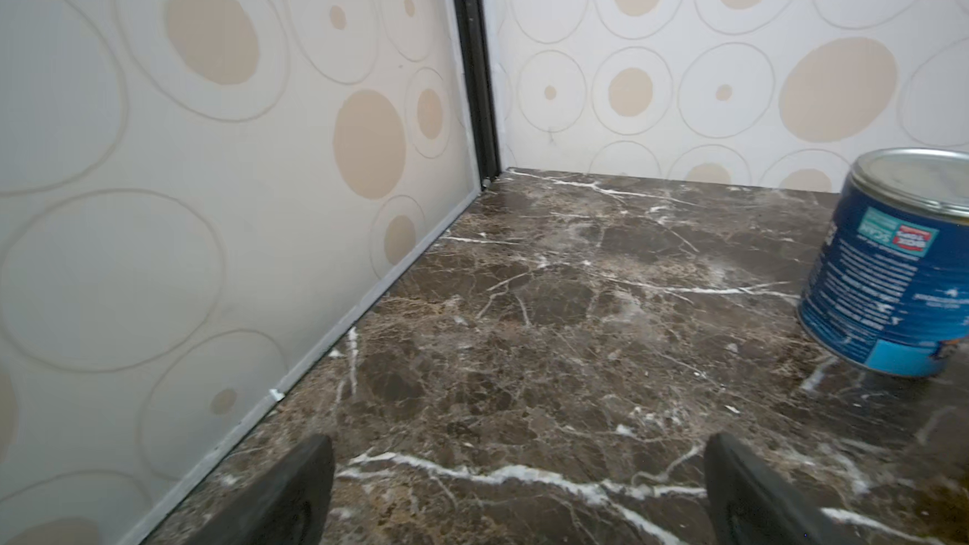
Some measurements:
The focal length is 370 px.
Prompt: Fingertips to the blue-labelled tin can, what's the distance in inches?
Response: 9.6

